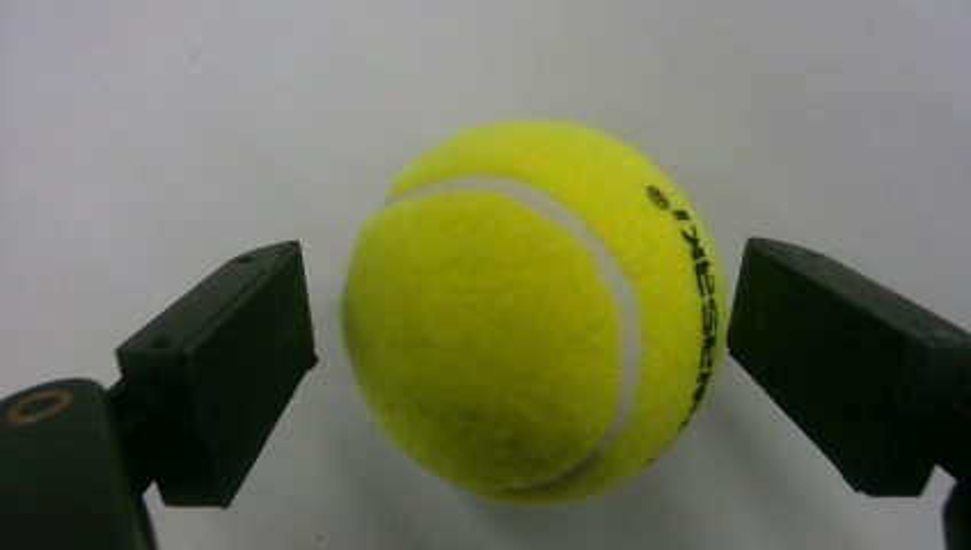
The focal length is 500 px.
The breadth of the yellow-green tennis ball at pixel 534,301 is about 6 cm.
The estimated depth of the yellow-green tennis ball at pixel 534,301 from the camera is 7 cm.
